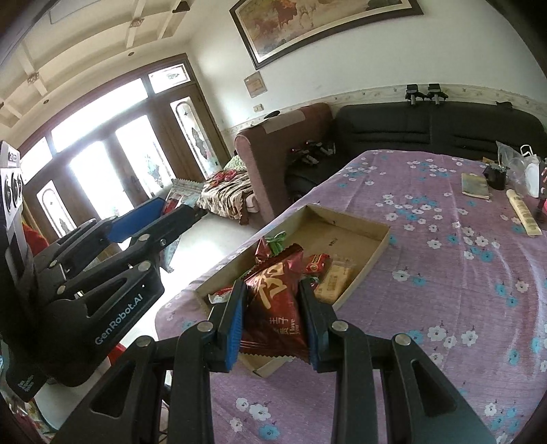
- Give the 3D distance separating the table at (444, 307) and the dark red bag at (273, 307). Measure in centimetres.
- 25.8 cm
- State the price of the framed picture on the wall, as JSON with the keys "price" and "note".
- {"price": null, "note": "The photo doesn't show what the framed picture cost, so I can't tell."}
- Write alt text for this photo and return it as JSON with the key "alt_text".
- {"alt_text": "Black gripper fingers hold a shiny reddish-brown packet above an open cardboard box on a purple floral tablecloth, with a sofa and bright windows behind."}
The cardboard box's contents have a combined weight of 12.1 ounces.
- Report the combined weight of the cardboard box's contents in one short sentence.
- The box's contents weigh 12.1 ounces in total.
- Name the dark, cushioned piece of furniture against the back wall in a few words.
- A black sofa
